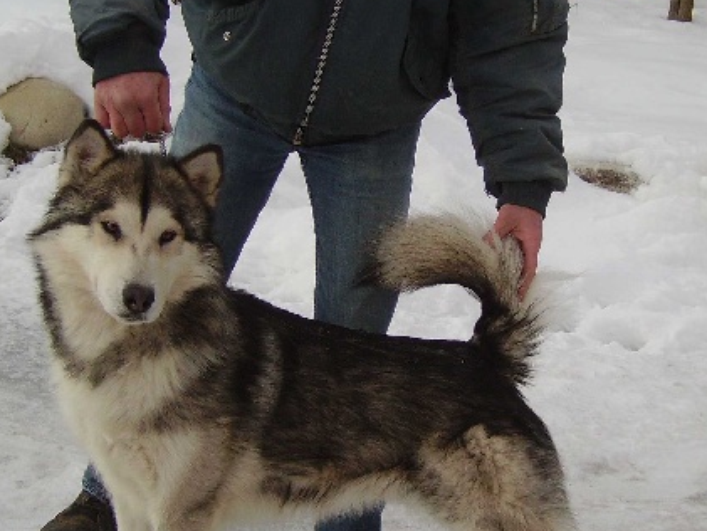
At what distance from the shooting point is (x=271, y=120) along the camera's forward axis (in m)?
3.12

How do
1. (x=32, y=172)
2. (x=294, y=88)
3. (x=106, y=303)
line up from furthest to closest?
(x=32, y=172), (x=294, y=88), (x=106, y=303)

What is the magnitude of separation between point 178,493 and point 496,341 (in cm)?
81

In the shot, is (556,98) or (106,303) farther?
(556,98)

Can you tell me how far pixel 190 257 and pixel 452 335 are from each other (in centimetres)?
226

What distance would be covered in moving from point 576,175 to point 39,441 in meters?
3.28

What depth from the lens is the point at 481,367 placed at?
9.60 feet

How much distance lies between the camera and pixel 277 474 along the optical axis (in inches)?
113

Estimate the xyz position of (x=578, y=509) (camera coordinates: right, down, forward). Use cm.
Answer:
(69, 75, 379)

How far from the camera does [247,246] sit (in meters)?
5.58

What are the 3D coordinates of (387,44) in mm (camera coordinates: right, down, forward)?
(81, -527, 2988)

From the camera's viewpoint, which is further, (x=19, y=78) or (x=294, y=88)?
(x=19, y=78)

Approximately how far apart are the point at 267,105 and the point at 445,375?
793mm

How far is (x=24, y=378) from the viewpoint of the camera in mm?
4492

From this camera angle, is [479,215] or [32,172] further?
[32,172]

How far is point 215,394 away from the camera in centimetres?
279

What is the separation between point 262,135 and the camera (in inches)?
126

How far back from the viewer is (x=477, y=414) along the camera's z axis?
2832 millimetres

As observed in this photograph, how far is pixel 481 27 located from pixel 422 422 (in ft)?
3.33

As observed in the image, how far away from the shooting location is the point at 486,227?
2.93 m

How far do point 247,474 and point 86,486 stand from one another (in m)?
0.79

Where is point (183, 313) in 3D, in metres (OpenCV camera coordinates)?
(-0.37, 0.11, 2.77)

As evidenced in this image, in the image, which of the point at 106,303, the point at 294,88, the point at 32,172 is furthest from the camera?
the point at 32,172
